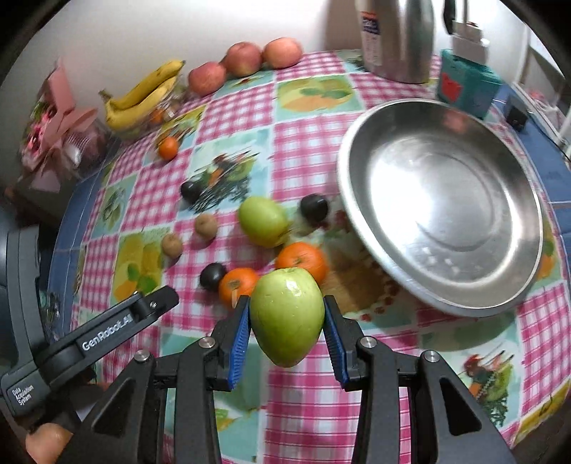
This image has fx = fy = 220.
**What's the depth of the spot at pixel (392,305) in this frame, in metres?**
0.155 metres

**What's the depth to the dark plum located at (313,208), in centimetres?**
18.0 centimetres

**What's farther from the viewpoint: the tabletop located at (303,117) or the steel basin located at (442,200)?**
the tabletop

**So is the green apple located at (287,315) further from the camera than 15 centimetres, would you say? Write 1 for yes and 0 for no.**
0

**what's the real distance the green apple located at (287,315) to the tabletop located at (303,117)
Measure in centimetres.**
24.8 centimetres

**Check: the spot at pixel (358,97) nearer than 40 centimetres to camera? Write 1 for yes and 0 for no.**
1

